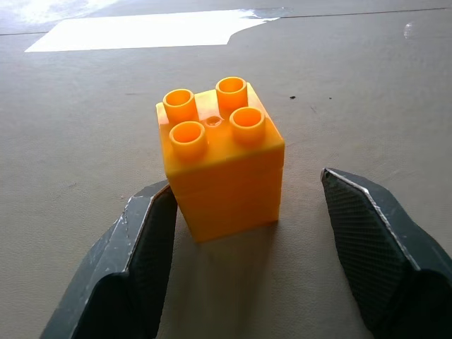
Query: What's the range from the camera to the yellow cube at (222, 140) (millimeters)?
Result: 80 mm.
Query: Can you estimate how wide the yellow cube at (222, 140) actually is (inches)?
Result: 1.3 in.
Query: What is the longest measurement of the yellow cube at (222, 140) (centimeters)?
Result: 5.1 cm.
